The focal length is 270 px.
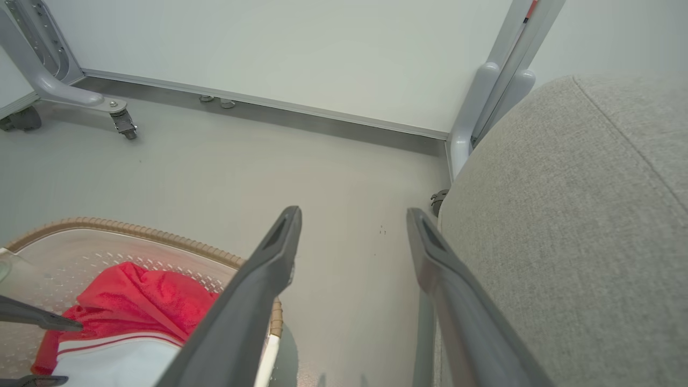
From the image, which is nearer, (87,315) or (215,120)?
(87,315)

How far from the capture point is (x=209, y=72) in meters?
0.591

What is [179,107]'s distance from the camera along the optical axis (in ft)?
2.278

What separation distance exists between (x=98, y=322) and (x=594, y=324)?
38.8cm

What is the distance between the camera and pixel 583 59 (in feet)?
1.438

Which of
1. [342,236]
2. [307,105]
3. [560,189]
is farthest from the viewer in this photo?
[307,105]

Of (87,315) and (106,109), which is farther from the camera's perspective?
(106,109)

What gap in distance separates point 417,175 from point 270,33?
1.386ft

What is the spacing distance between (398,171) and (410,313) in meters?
0.309

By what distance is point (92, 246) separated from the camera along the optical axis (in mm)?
280

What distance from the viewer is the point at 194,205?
486 millimetres

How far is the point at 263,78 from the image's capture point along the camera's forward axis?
0.579m

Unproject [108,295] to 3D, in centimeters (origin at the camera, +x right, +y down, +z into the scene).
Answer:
(-23.9, 10.6, 26.0)

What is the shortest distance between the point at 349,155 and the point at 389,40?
249 millimetres

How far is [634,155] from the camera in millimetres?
142

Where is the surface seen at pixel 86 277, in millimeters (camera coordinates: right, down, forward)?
(-298, 99, 293)

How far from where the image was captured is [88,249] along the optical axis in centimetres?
28.0

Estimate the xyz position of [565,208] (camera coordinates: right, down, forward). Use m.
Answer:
(0.136, 0.010, 0.157)

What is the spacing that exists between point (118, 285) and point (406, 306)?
1.181ft

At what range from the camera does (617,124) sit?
0.162 metres

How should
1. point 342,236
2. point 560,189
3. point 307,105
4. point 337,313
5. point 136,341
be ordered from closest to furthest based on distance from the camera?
point 560,189 < point 136,341 < point 337,313 < point 342,236 < point 307,105

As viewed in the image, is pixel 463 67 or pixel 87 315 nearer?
pixel 87 315

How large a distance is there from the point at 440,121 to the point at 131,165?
665mm
